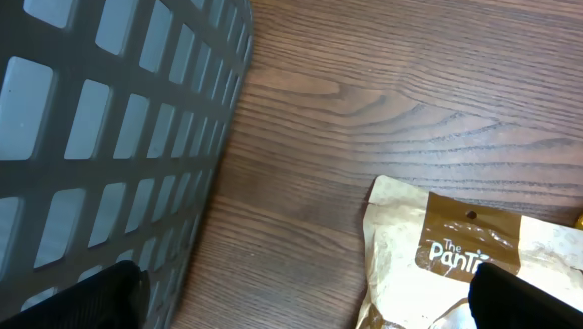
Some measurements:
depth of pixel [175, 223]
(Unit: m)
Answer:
Looks like 0.233 metres.
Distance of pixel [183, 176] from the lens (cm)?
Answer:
It's about 22.0 centimetres away.
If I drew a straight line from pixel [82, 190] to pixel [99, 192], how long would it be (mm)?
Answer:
Estimated: 11 millimetres.
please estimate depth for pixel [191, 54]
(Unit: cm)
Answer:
That's 17.6 centimetres.
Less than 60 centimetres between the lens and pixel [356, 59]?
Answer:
Yes
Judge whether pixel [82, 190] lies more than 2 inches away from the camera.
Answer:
Yes
